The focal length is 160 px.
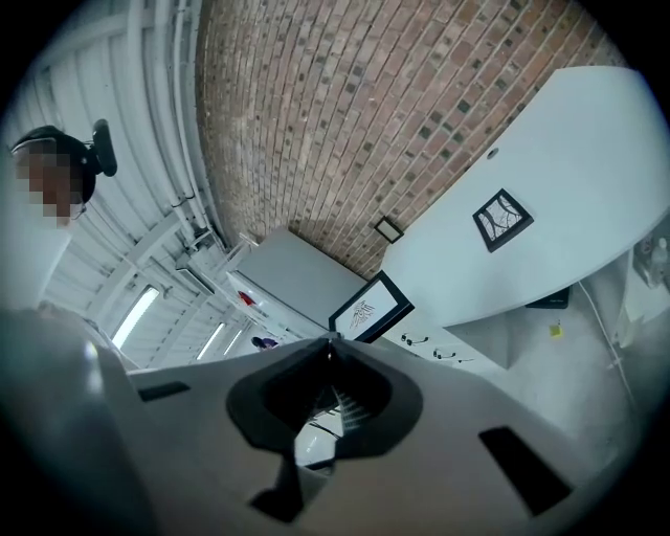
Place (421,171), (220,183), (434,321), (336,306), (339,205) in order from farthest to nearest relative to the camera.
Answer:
(220,183) > (336,306) > (339,205) > (421,171) > (434,321)

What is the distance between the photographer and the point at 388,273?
2.417 feet

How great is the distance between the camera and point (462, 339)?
41.8 cm

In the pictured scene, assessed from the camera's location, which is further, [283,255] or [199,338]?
[199,338]

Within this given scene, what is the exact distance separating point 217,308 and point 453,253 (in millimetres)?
4892

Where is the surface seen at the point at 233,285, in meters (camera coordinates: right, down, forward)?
(-0.722, 0.169, 1.055)

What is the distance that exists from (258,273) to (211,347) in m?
4.680

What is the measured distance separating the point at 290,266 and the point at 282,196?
0.519 m

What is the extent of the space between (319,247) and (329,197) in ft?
1.639

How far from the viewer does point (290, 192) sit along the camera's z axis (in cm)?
102.6

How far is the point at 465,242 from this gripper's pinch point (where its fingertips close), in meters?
0.452

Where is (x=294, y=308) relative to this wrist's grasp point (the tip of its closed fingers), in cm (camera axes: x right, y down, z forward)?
(-23.0, 23.9, 86.7)

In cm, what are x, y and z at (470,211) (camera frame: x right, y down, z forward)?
(42.0, -15.3, 37.8)

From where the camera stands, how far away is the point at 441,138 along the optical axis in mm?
459

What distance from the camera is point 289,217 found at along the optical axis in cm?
122.6

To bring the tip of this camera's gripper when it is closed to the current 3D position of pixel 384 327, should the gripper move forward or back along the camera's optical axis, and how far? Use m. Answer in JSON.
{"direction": "forward", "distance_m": 0.120}

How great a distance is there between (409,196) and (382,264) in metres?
0.400

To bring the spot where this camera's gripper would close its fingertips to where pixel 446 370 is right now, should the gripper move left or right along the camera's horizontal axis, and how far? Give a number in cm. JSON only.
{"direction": "right", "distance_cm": 6.3}

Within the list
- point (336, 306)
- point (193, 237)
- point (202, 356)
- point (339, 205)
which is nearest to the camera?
point (339, 205)

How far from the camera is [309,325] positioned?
0.963 metres

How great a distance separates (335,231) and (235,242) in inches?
72.59

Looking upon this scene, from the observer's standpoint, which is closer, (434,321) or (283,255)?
(434,321)

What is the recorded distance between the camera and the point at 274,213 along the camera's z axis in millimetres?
1266

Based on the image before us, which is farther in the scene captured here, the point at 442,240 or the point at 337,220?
the point at 337,220

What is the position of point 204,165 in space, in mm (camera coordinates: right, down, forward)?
(-1273, -968, 1183)

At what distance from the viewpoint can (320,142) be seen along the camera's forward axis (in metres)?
0.693

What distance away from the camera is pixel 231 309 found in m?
4.277
